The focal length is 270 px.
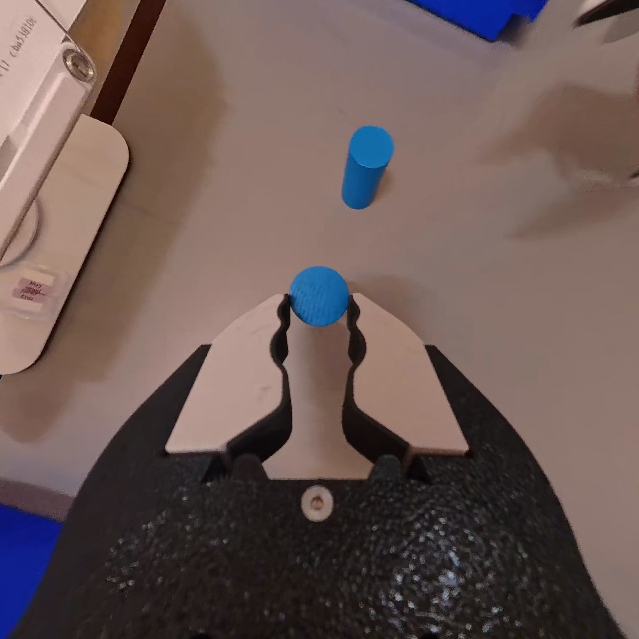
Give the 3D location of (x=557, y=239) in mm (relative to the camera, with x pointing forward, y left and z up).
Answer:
(239, -213, 71)

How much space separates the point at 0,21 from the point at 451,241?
0.29 meters

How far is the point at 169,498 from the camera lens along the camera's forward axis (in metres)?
0.05

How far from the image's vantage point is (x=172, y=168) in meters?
0.23

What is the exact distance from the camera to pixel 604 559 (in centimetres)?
22.8

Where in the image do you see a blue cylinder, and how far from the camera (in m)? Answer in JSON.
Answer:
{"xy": [319, 296], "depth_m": 0.132}

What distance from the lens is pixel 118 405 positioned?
0.738 feet

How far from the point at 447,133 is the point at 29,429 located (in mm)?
440

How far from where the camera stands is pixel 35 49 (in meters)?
0.12

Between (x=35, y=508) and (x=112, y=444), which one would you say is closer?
(x=112, y=444)

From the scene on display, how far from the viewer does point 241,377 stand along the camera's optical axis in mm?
80

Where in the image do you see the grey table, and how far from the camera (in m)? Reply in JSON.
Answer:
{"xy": [242, 173], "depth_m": 0.236}

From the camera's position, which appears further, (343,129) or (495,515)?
(343,129)

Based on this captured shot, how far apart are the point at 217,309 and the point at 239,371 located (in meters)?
0.16

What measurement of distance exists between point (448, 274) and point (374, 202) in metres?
0.09

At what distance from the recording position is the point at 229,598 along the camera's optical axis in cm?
3.9

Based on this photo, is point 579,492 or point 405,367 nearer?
point 405,367

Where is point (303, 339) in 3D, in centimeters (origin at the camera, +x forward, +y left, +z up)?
(23.2, 1.4, -1.7)

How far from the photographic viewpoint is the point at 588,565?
0.23m
